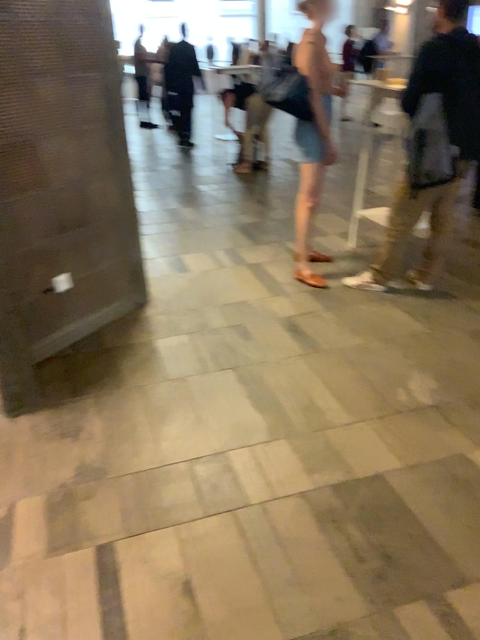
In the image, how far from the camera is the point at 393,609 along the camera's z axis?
1562 millimetres

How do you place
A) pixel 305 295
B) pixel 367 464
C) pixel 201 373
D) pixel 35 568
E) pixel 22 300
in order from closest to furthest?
pixel 35 568
pixel 367 464
pixel 22 300
pixel 201 373
pixel 305 295

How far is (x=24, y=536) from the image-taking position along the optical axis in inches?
72.5

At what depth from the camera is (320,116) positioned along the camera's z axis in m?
3.45

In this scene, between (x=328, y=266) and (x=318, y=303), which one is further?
(x=328, y=266)

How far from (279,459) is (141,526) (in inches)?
23.1

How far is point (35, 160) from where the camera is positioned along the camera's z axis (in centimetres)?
260

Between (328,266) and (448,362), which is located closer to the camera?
(448,362)

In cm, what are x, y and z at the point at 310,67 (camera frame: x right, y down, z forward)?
(42, -152, 333)

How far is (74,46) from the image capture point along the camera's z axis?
8.74 ft

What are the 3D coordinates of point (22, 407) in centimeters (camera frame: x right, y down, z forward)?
(-98, 39, 248)

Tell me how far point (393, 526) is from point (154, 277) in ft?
8.52

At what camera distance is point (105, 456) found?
2.20 meters

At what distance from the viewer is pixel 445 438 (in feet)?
7.33

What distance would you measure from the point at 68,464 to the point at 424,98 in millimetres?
2567

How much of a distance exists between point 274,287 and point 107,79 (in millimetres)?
1610

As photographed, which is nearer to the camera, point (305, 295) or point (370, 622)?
point (370, 622)

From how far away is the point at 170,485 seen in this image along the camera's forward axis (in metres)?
2.04

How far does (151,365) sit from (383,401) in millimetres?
1155

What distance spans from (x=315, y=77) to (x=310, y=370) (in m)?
1.83

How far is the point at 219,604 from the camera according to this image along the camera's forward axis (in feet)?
5.21

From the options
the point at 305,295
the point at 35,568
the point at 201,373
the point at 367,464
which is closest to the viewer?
the point at 35,568

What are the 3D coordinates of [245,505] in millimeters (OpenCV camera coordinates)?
(19, 650, 1941)
